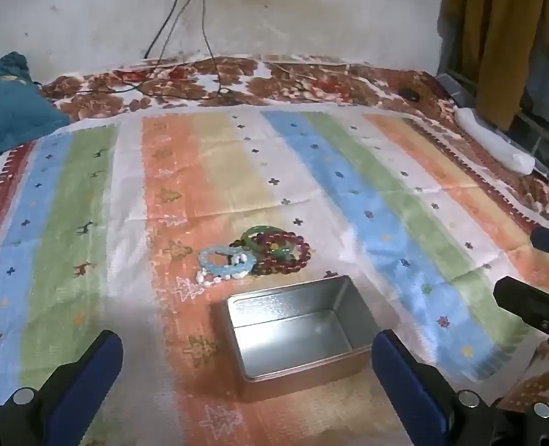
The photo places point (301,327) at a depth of 0.340 m.
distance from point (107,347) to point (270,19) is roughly 1.183 m
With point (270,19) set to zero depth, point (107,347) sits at -0.868 m.
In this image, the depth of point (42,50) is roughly 0.726 m.
